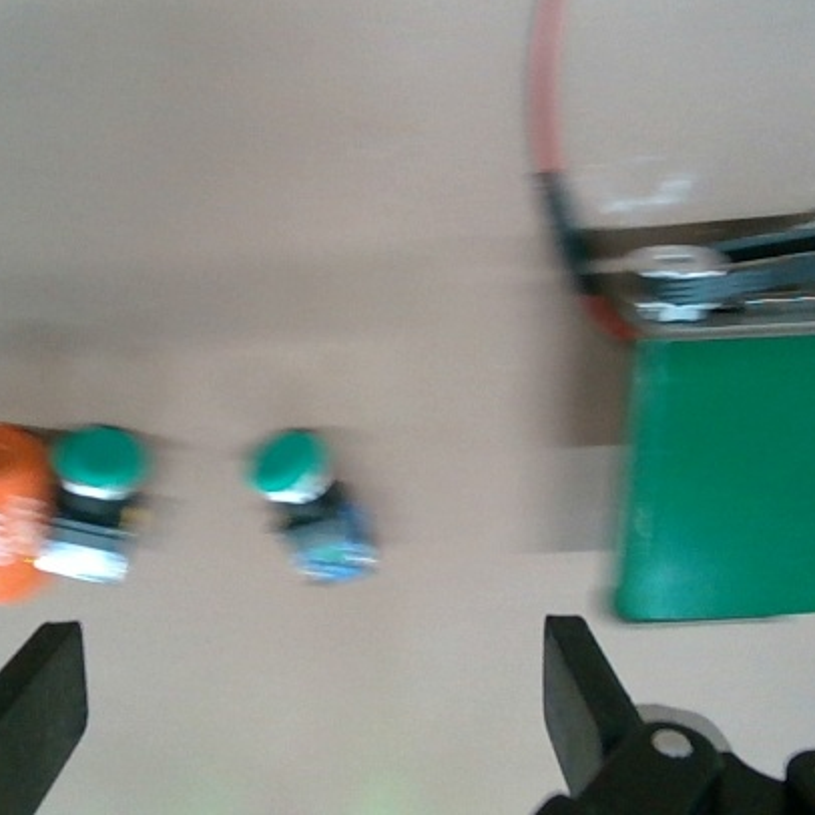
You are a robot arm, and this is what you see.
grip width for the green button at pixel (109, 458) - 4 cm
distance camera to the green button at pixel (109, 458) - 37 cm
